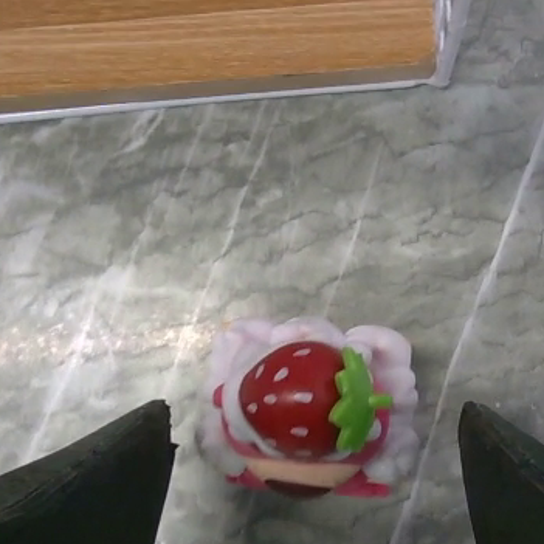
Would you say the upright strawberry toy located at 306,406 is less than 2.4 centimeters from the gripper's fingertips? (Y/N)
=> N
